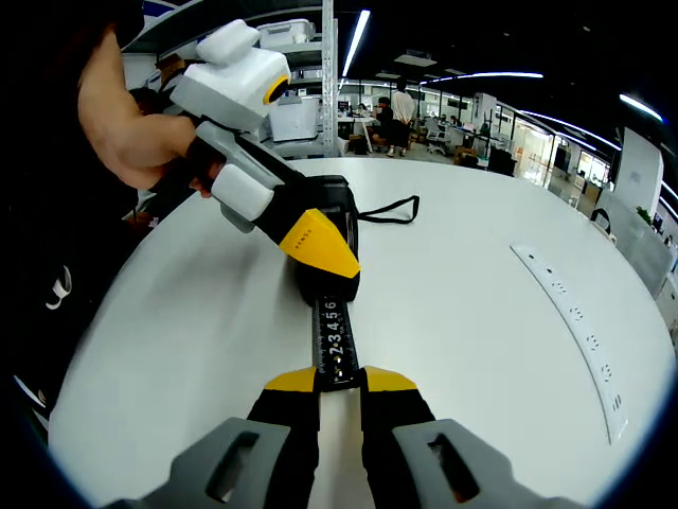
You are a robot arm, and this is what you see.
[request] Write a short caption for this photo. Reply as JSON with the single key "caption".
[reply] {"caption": "Two yellow-tipped grippers pulling out a black tape measure in a bright open office"}
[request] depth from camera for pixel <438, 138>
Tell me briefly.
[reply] Maybe 4218 millimeters.
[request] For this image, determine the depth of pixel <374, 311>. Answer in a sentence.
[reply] I'd estimate 171 millimeters.
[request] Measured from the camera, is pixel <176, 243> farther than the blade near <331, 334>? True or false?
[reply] True
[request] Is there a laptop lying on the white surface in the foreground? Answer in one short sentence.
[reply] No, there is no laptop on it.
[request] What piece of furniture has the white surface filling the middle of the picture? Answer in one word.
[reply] Table
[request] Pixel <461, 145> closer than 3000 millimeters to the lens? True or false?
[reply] False
